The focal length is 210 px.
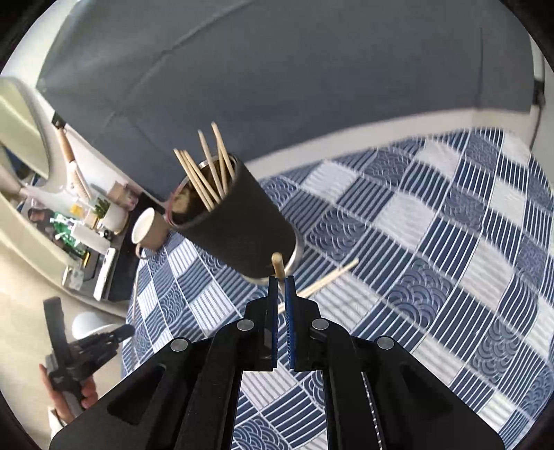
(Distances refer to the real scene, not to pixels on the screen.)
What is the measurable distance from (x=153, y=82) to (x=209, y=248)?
1.134ft

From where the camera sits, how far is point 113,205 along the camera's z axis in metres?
0.494

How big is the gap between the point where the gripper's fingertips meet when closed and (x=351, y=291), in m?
0.158

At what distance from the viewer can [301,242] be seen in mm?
318

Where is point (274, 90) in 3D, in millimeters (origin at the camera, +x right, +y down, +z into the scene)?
(-2, -248, 320)

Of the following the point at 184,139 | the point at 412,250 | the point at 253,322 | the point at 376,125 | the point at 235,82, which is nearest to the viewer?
the point at 253,322

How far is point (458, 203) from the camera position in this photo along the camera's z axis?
0.735 feet

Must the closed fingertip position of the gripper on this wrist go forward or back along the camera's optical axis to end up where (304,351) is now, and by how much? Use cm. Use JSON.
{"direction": "back", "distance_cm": 6.1}

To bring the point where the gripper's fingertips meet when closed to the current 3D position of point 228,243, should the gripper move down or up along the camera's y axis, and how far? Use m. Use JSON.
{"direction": "up", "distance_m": 0.022}

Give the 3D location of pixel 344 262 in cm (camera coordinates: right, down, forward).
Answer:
(9.2, 4.4, 27.3)

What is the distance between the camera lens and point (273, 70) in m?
0.284

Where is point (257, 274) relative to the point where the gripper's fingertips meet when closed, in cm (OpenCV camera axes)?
(-2.7, 2.5, 16.3)

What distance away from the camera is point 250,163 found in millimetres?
481

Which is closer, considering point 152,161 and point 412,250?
point 412,250

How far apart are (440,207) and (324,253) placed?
7.43 inches

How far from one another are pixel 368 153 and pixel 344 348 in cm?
36.5

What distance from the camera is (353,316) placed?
23.3cm

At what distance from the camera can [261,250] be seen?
0.254 m

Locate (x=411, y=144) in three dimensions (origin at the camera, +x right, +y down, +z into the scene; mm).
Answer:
(243, -154, 304)

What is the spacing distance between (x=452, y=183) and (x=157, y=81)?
0.540 meters

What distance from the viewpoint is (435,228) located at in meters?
0.230

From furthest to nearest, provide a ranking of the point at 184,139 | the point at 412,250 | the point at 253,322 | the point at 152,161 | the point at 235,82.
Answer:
the point at 152,161 → the point at 184,139 → the point at 235,82 → the point at 412,250 → the point at 253,322

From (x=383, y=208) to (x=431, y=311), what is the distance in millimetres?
161

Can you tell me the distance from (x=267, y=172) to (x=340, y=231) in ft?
0.717

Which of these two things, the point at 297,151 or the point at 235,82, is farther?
the point at 297,151

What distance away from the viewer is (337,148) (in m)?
0.384

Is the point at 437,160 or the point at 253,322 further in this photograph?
the point at 437,160
